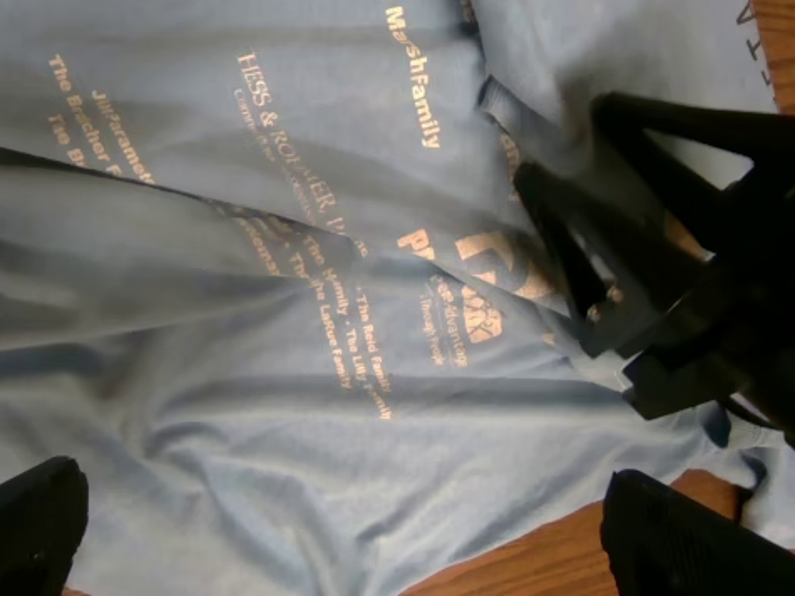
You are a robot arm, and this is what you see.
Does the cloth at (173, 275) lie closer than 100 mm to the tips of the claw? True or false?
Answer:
False.
